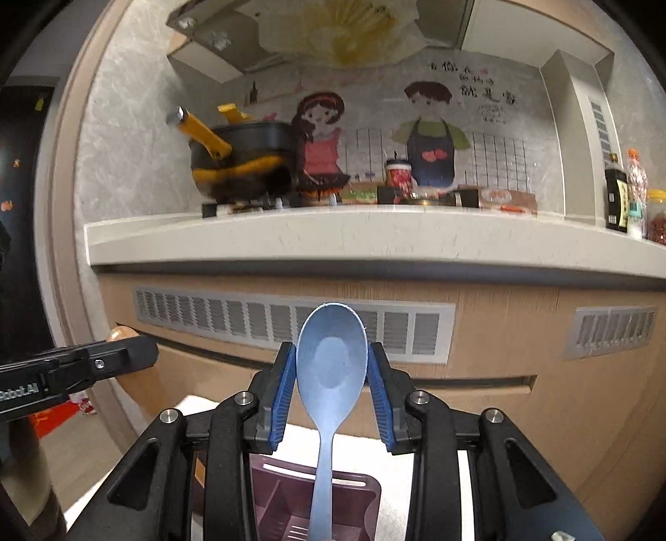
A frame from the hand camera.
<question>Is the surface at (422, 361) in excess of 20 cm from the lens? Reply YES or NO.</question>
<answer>YES</answer>
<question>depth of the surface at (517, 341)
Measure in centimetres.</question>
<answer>Close to 26.0 cm.</answer>
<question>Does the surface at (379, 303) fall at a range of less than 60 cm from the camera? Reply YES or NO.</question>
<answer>YES</answer>
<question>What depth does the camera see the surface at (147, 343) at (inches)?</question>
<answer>It's 4.7 in away.</answer>
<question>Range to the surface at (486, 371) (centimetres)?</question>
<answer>Close to 27.9 cm.</answer>
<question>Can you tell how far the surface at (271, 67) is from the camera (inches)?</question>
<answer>Roughly 29.6 in from the viewpoint.</answer>
